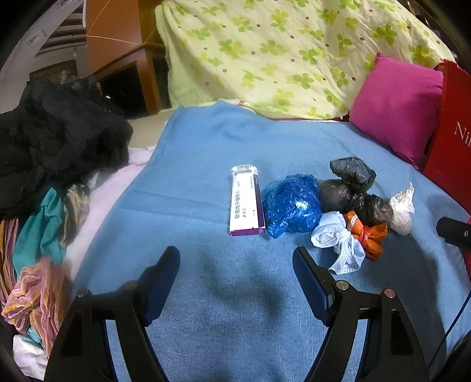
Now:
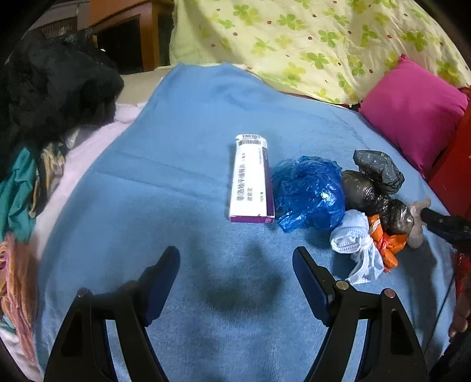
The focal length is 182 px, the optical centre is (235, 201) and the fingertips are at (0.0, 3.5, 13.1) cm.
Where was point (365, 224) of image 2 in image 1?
[340, 220]
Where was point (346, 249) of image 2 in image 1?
[327, 244]
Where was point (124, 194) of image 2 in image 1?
[145, 223]
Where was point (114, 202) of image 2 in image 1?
[137, 230]
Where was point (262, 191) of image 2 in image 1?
[254, 209]
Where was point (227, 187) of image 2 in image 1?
[227, 210]
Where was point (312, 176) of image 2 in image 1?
[287, 190]
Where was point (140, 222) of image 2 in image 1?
[159, 244]
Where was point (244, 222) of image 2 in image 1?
[242, 235]
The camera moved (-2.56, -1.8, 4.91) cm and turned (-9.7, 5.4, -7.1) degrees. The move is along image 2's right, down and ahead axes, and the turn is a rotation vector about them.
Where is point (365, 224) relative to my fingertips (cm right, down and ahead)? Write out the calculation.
In image 1: (340, 220)
Lens distortion: too large to triangulate
Depth by eye ≈ 13.9 cm
Right of the camera ≈ 12.4 cm
Down from the camera ≈ 2.1 cm
Offset = (right, down, depth) - fingertips = (12.4, 2.1, 13.9) - (0.0, 3.5, 13.1) = (12.4, -1.4, 0.8) cm
Between the fingers? no
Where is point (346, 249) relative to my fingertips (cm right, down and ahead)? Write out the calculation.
In image 1: (327, 244)
Lens distortion: too large to triangulate
Depth by eye ≈ 14.1 cm
Right of the camera ≈ 10.3 cm
Down from the camera ≈ 4.4 cm
Offset = (right, down, depth) - fingertips = (10.3, 4.4, 14.1) - (0.0, 3.5, 13.1) = (10.3, 0.9, 1.0) cm
Between the fingers? no
